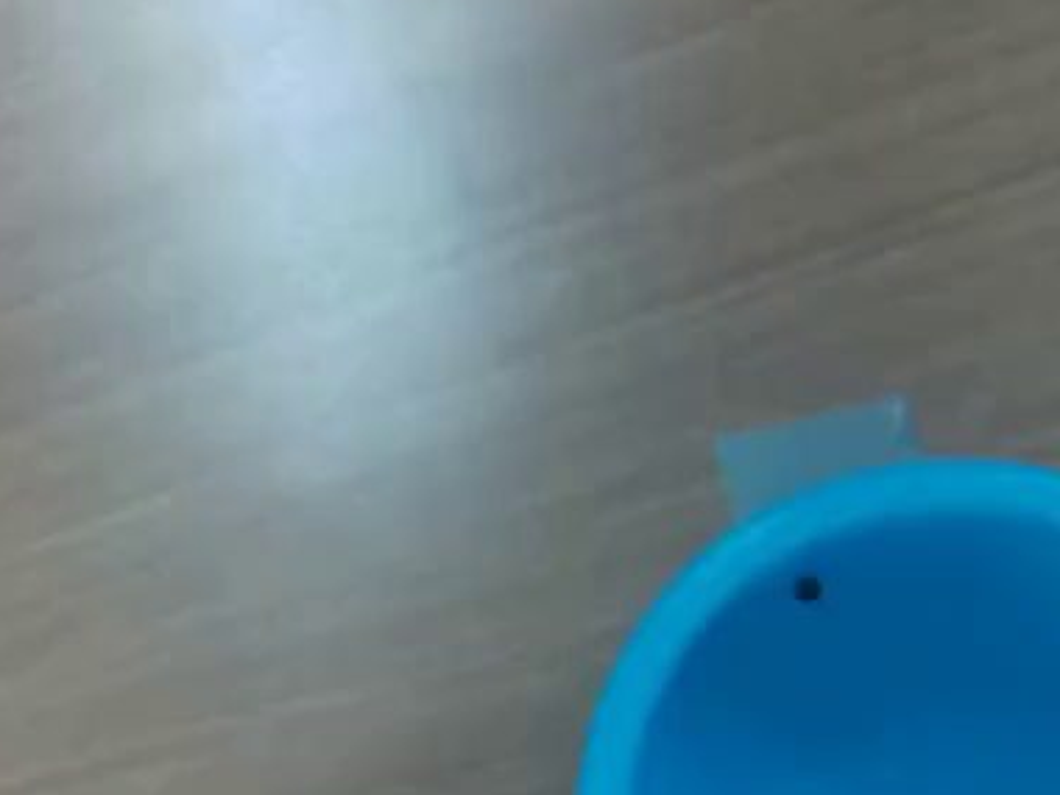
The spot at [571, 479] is 0.0 cm above the table.
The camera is 31.0 cm above the table.
